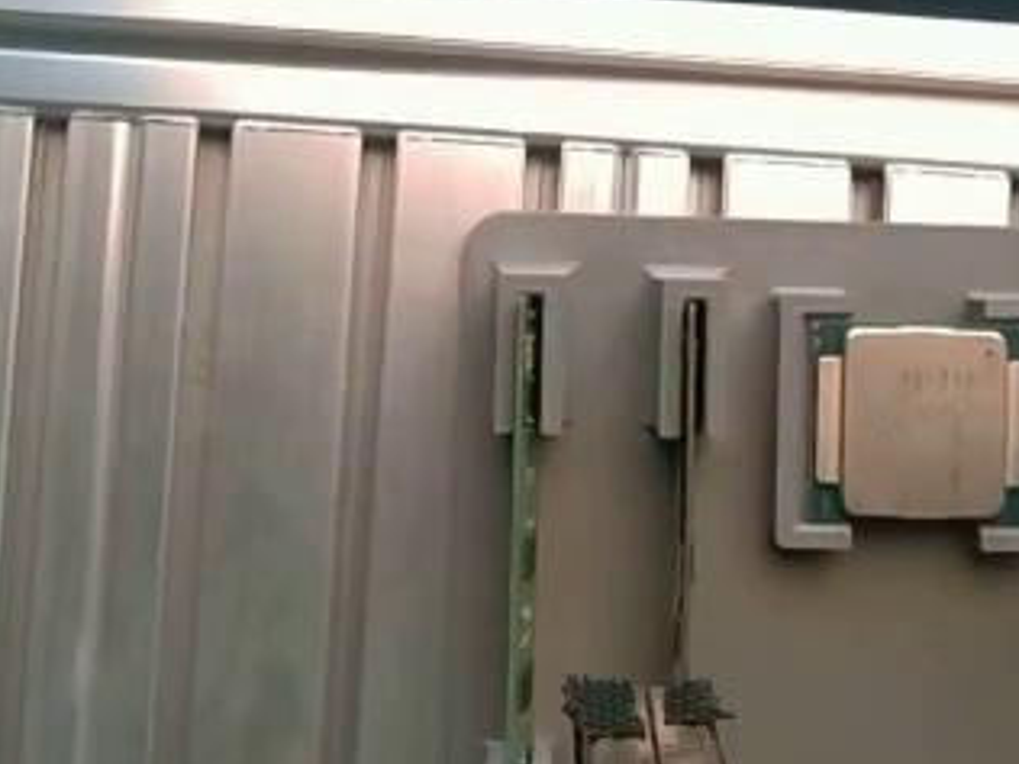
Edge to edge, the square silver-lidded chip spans 4 cm.
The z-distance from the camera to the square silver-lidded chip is 29 cm.
